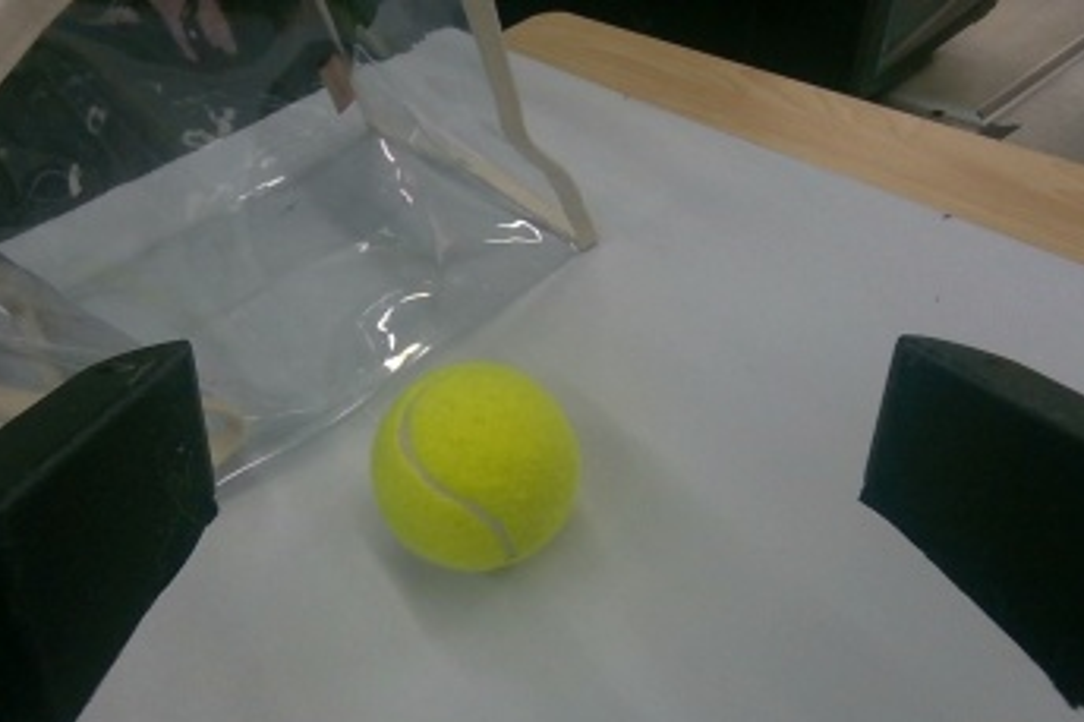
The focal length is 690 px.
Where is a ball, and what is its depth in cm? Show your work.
Position in the image: (477, 465)
Opposite edges: (475, 361), (475, 569)
Apparent span = 569 − 361 = 208 px
Physical span ≈ 6.3 cm
Depth = focal length × physical span / apparent span = 690 × 6.3 / 208 = 20.9 cm
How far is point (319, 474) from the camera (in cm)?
27.3
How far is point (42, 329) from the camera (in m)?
0.37
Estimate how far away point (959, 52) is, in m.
1.68
